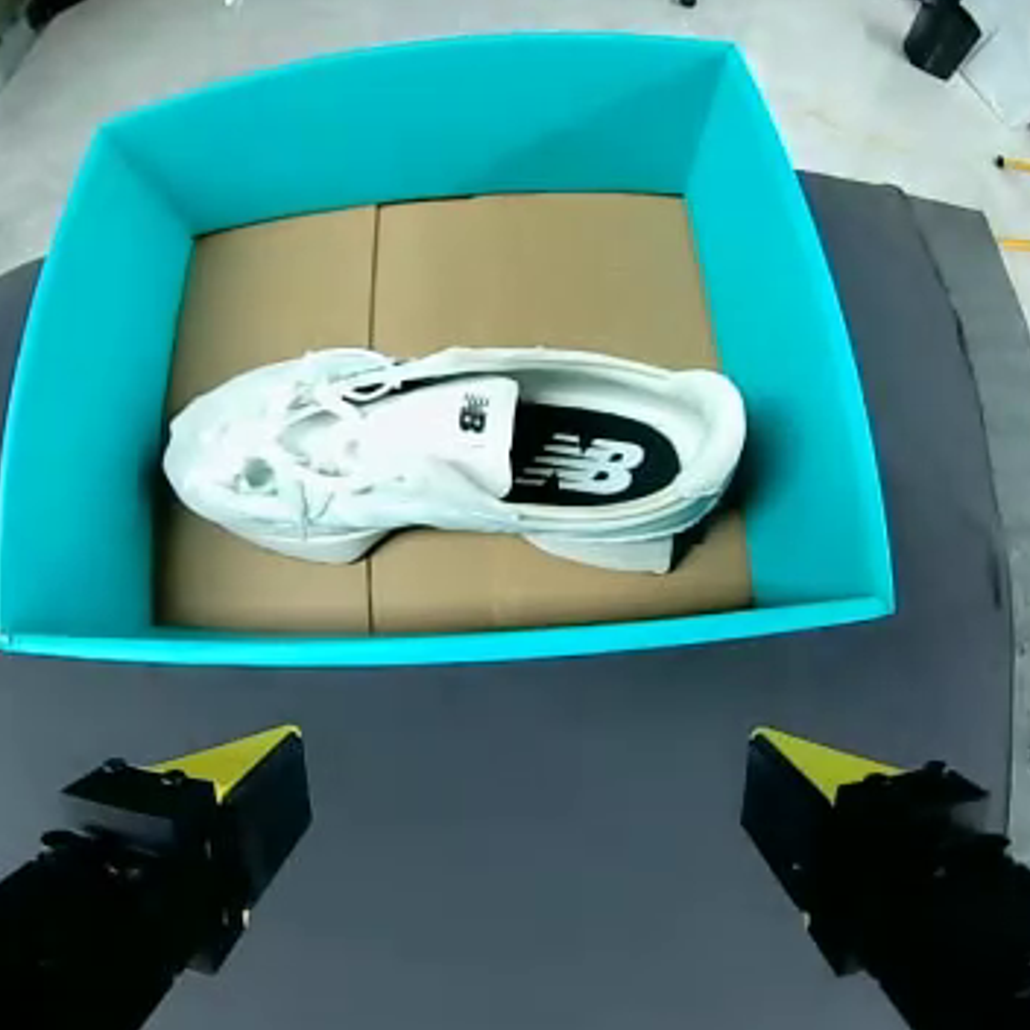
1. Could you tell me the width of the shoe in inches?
Close to 3 inches.
